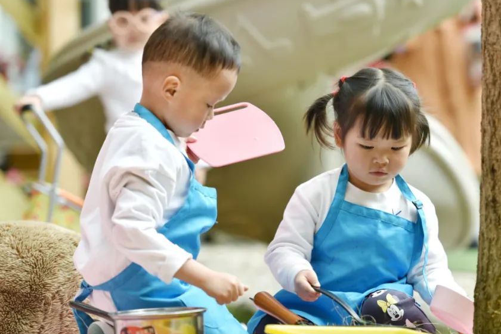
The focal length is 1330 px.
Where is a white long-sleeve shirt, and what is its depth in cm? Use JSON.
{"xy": [316, 212], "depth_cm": 260.4}
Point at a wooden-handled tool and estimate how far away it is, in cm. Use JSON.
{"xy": [278, 309], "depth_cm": 245.0}
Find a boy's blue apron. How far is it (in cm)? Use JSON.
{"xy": [184, 237], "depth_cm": 239.4}
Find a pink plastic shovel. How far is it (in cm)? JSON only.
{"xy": [236, 136], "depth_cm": 262.0}
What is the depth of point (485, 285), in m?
2.386
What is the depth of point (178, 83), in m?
2.340
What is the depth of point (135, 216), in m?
2.223
